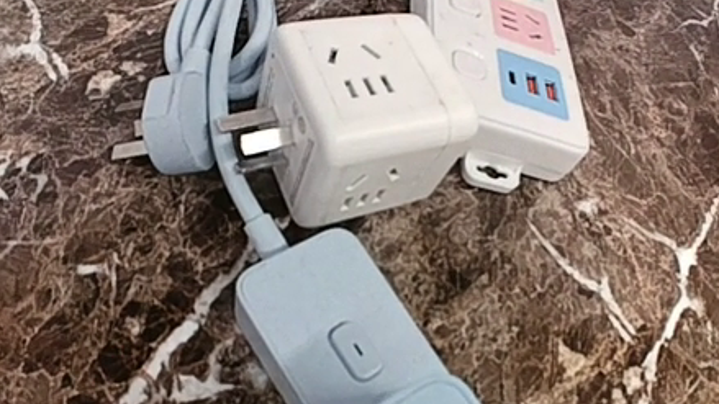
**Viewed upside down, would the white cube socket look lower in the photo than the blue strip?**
Yes

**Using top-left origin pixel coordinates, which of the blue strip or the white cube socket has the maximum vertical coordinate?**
The blue strip

